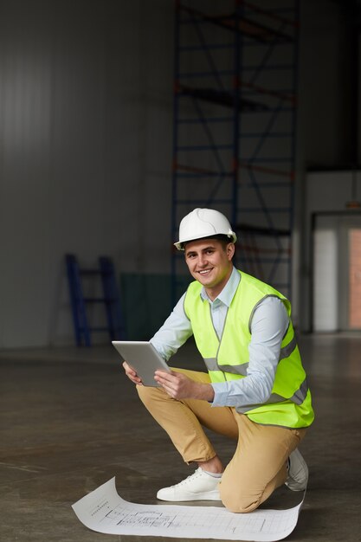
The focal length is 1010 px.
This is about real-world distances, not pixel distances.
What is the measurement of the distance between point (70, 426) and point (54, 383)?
328cm

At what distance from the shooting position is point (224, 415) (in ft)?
17.5

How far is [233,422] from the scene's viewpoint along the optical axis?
536 cm

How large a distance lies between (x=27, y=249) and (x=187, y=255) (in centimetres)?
1249

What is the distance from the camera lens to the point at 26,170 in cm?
1705

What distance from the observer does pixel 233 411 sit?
5.29 m

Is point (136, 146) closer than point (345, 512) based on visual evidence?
No

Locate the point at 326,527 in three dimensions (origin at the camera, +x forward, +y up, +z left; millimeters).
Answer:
(4801, -1219, -695)

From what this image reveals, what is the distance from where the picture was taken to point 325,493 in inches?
220

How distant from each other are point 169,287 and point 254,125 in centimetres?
511

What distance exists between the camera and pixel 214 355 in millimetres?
5098

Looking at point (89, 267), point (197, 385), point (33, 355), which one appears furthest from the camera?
point (89, 267)

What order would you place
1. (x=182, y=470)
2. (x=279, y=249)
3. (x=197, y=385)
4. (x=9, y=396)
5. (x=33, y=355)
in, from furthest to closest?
(x=279, y=249) → (x=33, y=355) → (x=9, y=396) → (x=182, y=470) → (x=197, y=385)

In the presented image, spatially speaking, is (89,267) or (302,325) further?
(302,325)

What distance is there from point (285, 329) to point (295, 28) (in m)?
18.4

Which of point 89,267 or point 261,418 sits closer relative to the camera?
point 261,418

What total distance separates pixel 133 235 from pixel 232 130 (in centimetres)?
417

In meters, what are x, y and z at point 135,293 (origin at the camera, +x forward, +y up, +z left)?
(19.64, -0.45, 0.87)

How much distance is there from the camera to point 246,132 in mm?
23203

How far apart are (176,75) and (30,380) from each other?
1020cm

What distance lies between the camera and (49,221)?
17.6 m

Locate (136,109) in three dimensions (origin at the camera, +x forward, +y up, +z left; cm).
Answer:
(1972, 315, 86)

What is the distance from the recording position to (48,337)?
17.7 meters
